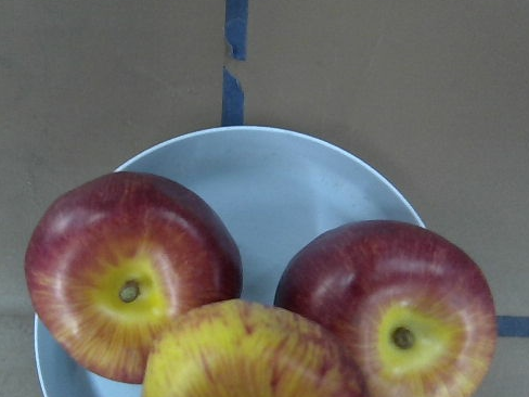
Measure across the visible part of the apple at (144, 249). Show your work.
Actual size ≈ 7.0 cm
Opposite edges: (51, 332), (202, 199)
Size in pixels = √((202 − 51)² + (332 − 199)²) = 201 px
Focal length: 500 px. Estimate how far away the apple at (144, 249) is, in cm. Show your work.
Depth = focal length × actual size / size in pixels = 500 × 7.0 / 201 = 17.4 cm
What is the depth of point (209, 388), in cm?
11.9
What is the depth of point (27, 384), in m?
0.246
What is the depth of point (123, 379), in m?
0.174
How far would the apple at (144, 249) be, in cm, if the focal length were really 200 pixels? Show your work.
Depth = focal length × actual size / size in pixels = 200 × 7.0 / 201 = 7.0 cm
